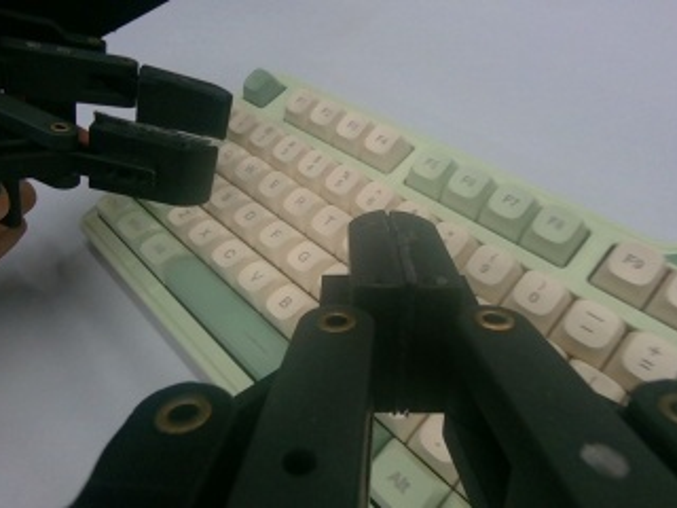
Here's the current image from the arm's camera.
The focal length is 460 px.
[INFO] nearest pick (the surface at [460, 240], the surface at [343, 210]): surface at [460, 240]
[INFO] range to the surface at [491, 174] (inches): 7.3
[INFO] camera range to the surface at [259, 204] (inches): 8.4
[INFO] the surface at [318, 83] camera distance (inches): 12.4
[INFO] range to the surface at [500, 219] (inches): 6.8
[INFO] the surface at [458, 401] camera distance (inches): 2.9
